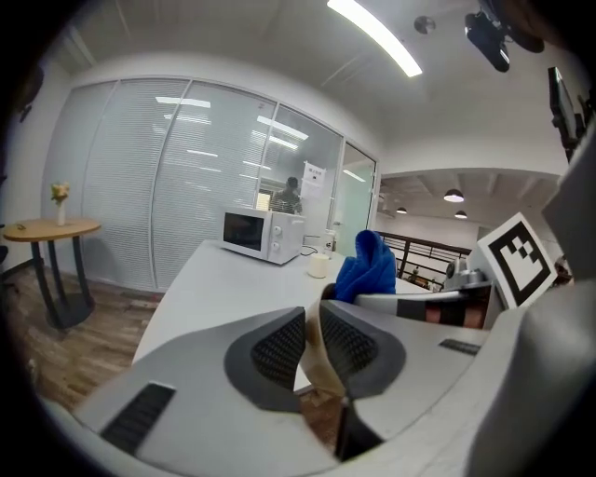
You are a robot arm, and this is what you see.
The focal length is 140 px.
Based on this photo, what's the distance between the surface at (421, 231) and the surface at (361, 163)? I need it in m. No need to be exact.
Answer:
2.5 metres.
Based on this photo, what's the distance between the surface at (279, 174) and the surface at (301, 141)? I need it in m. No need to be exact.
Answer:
0.6 metres.
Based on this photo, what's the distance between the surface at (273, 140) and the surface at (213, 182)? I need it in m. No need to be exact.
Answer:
0.8 metres.
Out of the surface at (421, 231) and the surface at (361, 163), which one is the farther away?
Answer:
The surface at (421, 231).
